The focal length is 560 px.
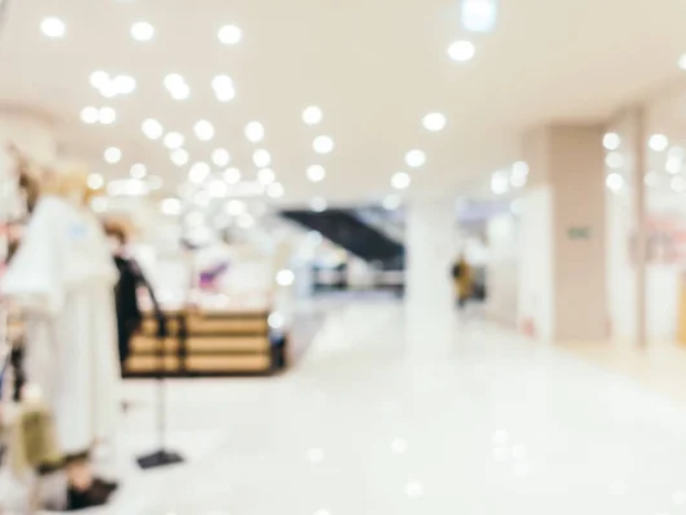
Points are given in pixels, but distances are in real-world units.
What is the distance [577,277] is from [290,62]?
513 cm

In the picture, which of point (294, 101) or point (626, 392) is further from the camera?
point (294, 101)

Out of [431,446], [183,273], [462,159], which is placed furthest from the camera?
[462,159]

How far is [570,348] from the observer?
24.1 ft

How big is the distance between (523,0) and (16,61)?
4.48 meters

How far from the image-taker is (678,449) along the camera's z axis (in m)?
3.20

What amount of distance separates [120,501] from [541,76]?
529 cm

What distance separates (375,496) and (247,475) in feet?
2.23

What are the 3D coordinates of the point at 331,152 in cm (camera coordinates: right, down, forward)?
(-20, -179, 950)

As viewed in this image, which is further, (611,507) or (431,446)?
(431,446)

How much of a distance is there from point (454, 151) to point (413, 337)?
328 centimetres

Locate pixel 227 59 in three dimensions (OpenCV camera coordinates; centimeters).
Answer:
(-108, -184, 517)

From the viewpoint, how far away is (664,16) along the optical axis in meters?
4.29

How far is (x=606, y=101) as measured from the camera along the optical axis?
6.69 metres

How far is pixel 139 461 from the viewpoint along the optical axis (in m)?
2.99

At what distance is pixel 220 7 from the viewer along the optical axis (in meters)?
4.09

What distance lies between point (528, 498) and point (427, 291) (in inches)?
564

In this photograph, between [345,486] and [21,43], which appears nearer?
[345,486]

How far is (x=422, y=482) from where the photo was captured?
8.84 ft

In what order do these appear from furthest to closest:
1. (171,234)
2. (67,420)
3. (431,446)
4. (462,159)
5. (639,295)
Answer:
(171,234) > (462,159) > (639,295) > (431,446) > (67,420)

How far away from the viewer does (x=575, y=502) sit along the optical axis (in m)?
2.44

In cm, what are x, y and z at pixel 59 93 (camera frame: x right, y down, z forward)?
(-311, -180, 609)

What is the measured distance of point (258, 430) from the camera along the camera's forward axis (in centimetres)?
362
